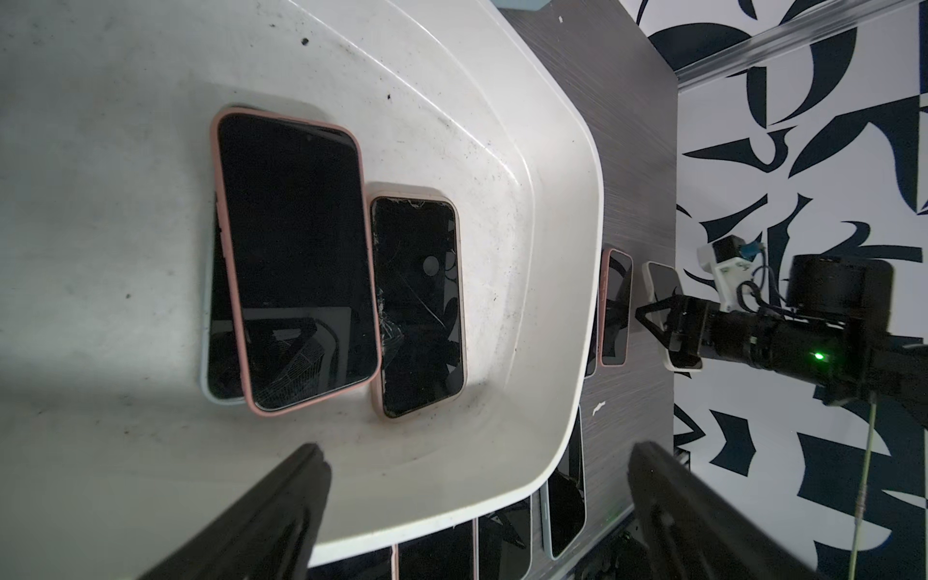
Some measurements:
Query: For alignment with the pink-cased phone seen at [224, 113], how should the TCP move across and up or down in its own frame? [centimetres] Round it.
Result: Left 12 centimetres; up 9 centimetres.
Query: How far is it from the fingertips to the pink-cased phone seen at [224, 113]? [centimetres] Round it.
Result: 19 centimetres.
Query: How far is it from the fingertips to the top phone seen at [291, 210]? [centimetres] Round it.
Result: 15 centimetres.
